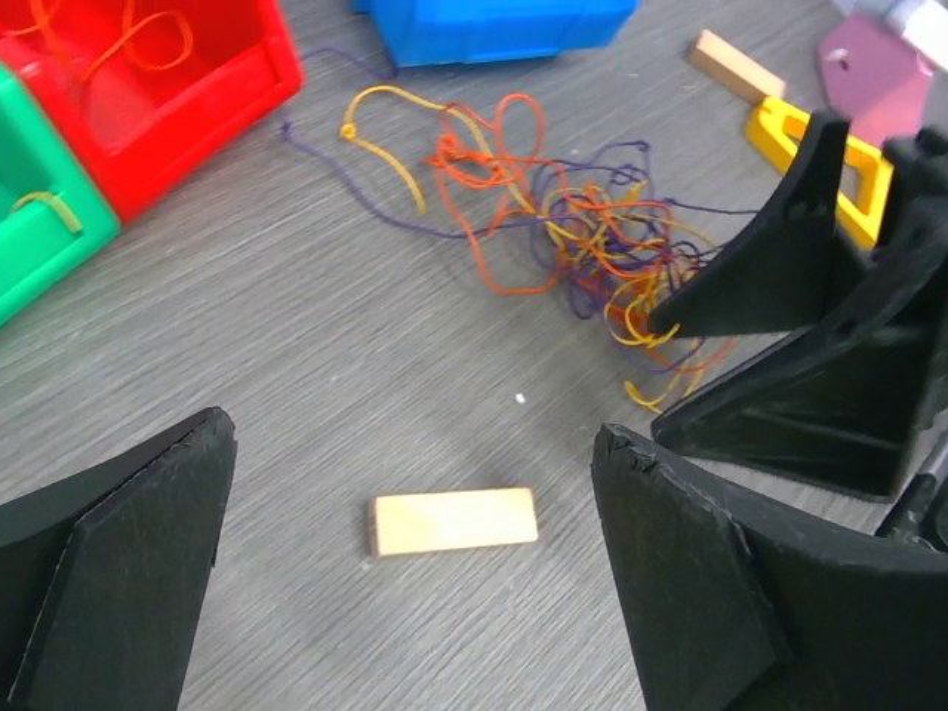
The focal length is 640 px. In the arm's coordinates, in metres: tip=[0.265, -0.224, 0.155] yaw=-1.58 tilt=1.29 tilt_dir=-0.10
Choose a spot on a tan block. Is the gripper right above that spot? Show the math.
Tan block: pixel (455, 523)
Spot straight below the gripper: (316, 526)
Offset right in the image: about 0.058 m
Offset up in the image: about 0.003 m
Image right, in the arm's axes = (cos(yaw), sin(yaw)) = (cos(-1.58), sin(-1.58)) = (-0.009, -1.000)
Image up, in the arm's axes = (-sin(yaw), cos(yaw)) = (1.000, -0.009)
Move = offset right * image right + offset up * image up = 0.058 * (-0.009, -1.000) + 0.003 * (1.000, -0.009) = (0.002, -0.058) m
New position = tip + move = (0.265, -0.224) + (0.002, -0.058) = (0.267, -0.282) m
Distance to move = sqrt(0.002^2 + (-0.058)^2) = 0.058 m
Lined up (within 0.02 m)? 0.058 >= 0.02, so no
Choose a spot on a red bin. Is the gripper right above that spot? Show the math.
Red bin: pixel (252, 77)
Spot straight below the gripper: (316, 526)
Offset right in the image: about -0.051 m
Offset up in the image: about 0.195 m
Image right, in the arm's axes = (cos(yaw), sin(yaw)) = (cos(-1.58), sin(-1.58)) = (-0.009, -1.000)
Image up, in the arm's axes = (-sin(yaw), cos(yaw)) = (1.000, -0.009)
Move = offset right * image right + offset up * image up = -0.051 * (-0.009, -1.000) + 0.195 * (1.000, -0.009) = (0.195, 0.049) m
New position = tip + move = (0.265, -0.224) + (0.195, 0.049) = (0.460, -0.175) m
Distance to move = sqrt(0.195^2 + 0.049^2) = 0.201 m
Lined up (within 0.02 m)? 0.201 >= 0.02, so no
